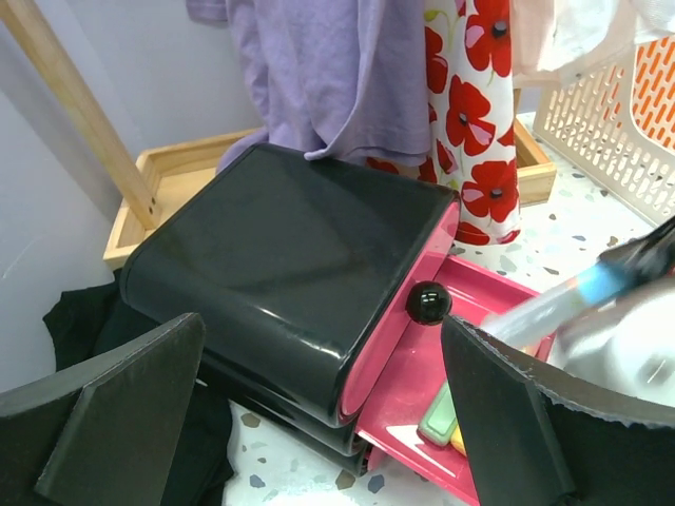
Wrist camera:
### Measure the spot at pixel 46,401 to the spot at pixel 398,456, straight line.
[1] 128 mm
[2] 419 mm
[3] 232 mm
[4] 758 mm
3

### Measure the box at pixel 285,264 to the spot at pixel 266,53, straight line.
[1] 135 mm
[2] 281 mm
2

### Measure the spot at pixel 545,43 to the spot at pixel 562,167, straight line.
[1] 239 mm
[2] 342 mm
2

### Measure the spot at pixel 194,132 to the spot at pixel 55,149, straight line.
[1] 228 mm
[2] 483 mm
1

